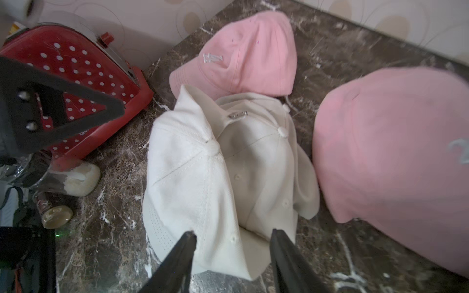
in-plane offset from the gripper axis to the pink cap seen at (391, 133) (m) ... right: 0.148, then up: 0.028
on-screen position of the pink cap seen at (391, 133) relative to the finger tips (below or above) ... above
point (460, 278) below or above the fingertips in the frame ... below
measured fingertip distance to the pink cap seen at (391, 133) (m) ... 0.171
